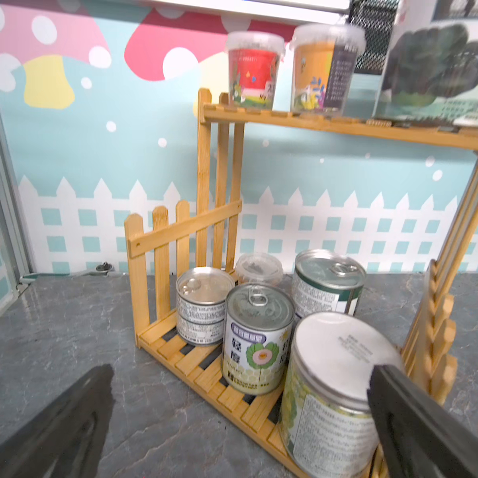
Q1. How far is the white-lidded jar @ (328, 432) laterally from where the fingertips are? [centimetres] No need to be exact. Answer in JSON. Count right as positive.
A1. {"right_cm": 7}

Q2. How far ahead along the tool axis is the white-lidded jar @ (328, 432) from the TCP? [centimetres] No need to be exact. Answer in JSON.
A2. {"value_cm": 5}

